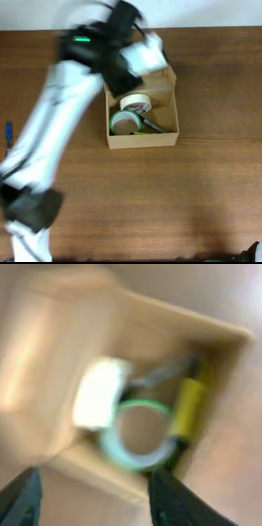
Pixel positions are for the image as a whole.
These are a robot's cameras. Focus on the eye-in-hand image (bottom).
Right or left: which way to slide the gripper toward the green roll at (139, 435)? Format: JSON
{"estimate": "right"}

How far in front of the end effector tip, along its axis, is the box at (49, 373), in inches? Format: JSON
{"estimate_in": 11.3}

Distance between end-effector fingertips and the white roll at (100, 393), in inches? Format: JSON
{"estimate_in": 8.0}

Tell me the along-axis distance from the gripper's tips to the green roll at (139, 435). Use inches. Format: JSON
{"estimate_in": 8.4}

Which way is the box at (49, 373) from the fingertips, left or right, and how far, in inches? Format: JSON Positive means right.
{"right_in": -3.2}

